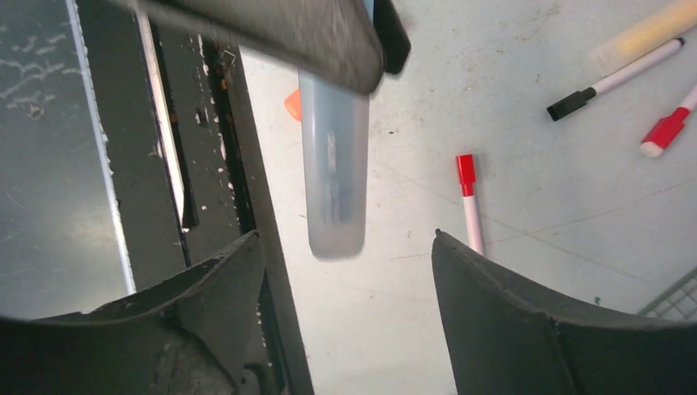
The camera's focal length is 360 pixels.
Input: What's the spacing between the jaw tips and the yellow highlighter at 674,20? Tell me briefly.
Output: 30.1 centimetres away.
